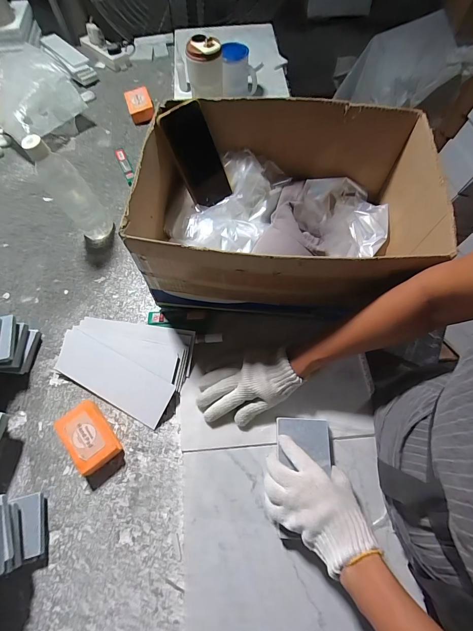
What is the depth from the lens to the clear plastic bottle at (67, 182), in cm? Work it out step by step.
Opposite edges: (25, 136), (108, 237)
Real size across the line of sight ≈ 24.2 cm
Apparent size = √((108 - 25)² + (237 - 136)²) = 131 px
Focal length ≈ 310 px
Distance from the camera = focal length · real size / apparent size = 310 · 24.2 / 131 = 57.3 cm
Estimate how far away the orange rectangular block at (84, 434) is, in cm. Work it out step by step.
Opposite edges: (68, 411), (104, 466)
Real size across the line of sight ≈ 10.0 cm
Apparent size = √((104 - 68)² + (466 - 411)²) = 66 px
Distance from the camera = focal length · real size / apparent size = 310 · 10.0 / 66 = 47.0 cm
